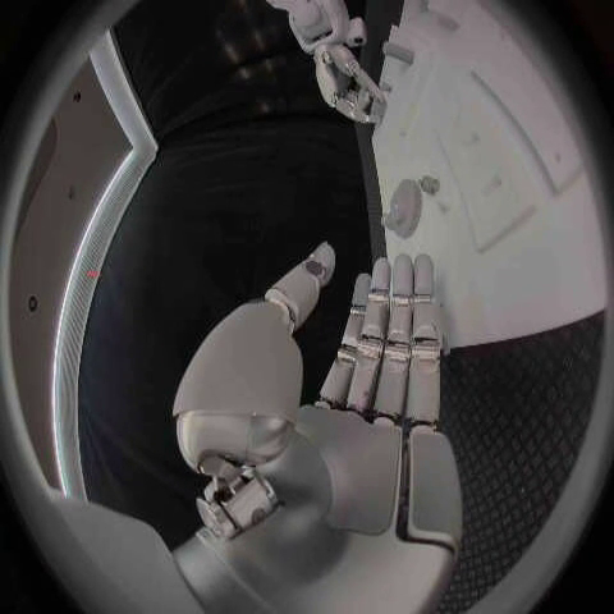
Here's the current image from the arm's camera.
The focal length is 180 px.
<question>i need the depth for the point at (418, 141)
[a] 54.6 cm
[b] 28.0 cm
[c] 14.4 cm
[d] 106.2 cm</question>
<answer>[c]</answer>
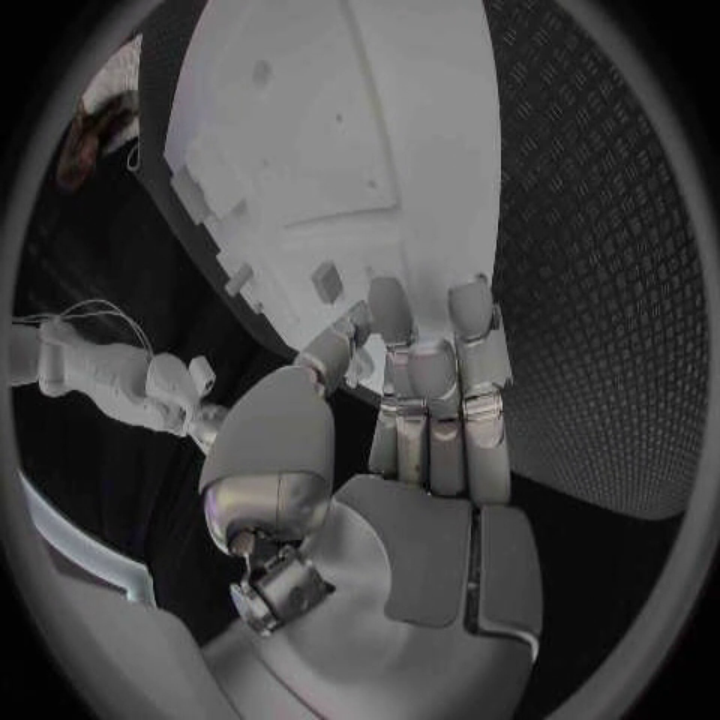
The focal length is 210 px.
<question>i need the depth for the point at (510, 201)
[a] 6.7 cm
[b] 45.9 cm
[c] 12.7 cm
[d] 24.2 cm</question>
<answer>[a]</answer>
